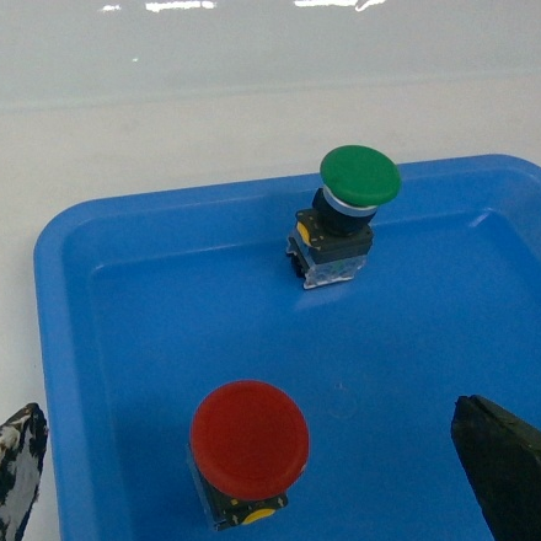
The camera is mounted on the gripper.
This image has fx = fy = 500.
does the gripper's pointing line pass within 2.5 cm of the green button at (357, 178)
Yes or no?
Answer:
No
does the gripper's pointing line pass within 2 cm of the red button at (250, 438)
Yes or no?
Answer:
No
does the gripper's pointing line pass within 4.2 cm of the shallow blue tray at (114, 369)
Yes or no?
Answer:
No
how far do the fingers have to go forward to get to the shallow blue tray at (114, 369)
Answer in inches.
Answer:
Looks like 4.8 in.
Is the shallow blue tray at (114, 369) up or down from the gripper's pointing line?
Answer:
Move down.
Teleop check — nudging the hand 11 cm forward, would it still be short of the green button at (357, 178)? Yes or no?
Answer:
Yes
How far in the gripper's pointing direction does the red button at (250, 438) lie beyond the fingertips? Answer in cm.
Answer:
About 3.9 cm, forward only.
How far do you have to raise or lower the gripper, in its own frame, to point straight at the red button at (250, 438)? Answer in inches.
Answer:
It's 1.8 in down.
